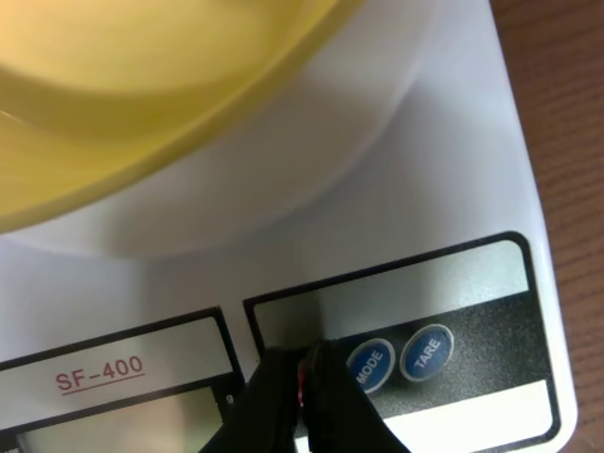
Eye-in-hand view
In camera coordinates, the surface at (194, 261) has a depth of 9.7 cm.
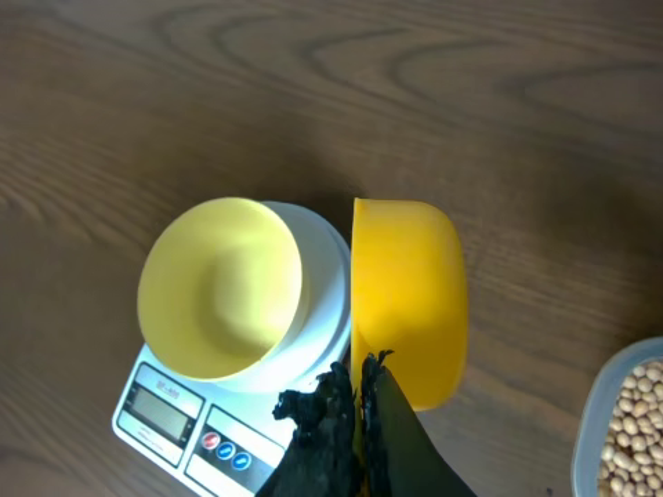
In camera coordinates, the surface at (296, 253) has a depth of 27.6 cm.
